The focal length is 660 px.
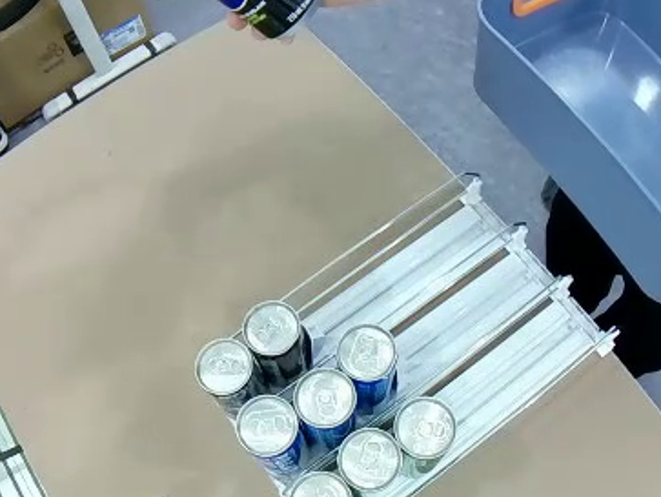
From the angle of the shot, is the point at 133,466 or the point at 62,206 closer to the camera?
the point at 133,466

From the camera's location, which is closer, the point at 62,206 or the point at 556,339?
the point at 556,339

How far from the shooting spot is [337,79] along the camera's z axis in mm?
854

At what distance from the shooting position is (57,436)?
662mm

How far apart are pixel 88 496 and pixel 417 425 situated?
14.66 inches

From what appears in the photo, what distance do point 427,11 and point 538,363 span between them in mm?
1690

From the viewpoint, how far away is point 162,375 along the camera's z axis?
2.252 feet

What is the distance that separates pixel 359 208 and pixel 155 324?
0.27 meters

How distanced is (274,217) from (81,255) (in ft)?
0.79

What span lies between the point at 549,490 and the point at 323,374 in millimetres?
279

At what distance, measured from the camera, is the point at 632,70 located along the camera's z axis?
0.55m

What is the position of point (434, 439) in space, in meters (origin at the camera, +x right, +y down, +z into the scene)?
(0.083, 0.152, 0.503)

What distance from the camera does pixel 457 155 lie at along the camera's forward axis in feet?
6.05

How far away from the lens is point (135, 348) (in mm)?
703

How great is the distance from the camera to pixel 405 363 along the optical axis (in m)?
0.67

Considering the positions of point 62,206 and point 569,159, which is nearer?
point 569,159

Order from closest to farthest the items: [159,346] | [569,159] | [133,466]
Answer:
[569,159], [133,466], [159,346]

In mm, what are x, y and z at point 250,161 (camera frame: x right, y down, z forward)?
(-98, -109, 802)

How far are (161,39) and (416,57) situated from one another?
2.716ft

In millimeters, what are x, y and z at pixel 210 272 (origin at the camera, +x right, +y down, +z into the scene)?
(-137, 26, 738)

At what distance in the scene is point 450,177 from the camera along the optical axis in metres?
0.78

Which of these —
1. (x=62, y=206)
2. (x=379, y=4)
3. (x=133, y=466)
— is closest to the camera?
(x=133, y=466)

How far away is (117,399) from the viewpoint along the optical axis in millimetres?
677
